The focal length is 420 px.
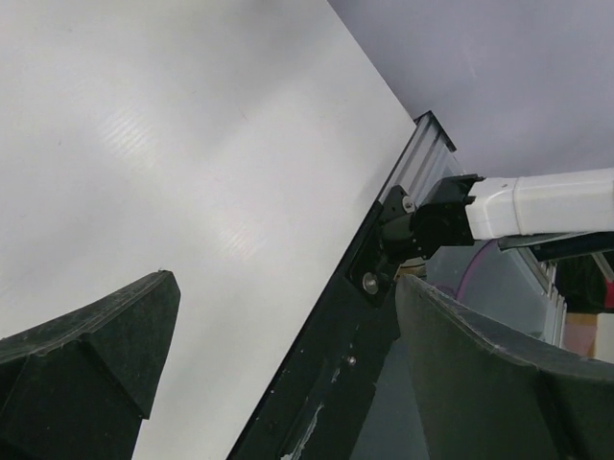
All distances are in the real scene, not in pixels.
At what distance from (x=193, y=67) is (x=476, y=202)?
35.4 centimetres

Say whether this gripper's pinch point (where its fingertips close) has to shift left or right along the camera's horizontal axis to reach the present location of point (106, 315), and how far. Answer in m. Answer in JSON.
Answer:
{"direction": "left", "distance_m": 0.040}

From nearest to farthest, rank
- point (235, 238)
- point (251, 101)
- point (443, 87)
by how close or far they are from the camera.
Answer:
point (235, 238) → point (251, 101) → point (443, 87)

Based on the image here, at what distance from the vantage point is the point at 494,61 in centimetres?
68.0

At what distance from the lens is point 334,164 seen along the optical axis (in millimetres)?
579

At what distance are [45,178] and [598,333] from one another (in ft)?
9.303

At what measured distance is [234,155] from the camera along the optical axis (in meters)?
0.474

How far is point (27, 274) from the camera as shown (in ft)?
1.044

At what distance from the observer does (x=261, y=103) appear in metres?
0.519

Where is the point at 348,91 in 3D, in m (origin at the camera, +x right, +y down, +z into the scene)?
(0.063, -0.211, 0.638)

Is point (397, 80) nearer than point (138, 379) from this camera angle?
No

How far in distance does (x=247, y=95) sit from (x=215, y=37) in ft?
0.251

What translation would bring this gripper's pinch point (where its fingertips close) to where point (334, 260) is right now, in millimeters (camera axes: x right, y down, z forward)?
(43, 21, 386)

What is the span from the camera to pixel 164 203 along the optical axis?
40.5 centimetres

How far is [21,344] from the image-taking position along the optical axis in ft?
0.263

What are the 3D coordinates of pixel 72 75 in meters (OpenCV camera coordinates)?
(-0.217, -0.143, 0.378)

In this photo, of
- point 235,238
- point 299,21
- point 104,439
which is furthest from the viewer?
point 299,21

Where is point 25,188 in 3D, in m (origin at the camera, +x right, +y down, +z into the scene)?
(-0.229, -0.034, 0.331)

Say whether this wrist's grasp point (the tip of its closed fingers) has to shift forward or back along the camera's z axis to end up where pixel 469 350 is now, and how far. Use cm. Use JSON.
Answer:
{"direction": "back", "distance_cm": 6.5}

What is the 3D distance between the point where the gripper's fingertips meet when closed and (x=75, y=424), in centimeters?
8.1

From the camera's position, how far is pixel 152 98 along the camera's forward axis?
16.71 inches

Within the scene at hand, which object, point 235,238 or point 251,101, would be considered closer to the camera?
point 235,238

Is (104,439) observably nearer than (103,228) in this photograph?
Yes

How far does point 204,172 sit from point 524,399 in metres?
0.415

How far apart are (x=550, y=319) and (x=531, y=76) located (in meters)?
0.518

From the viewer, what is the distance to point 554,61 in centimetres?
64.8

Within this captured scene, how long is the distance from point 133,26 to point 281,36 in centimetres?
21.0
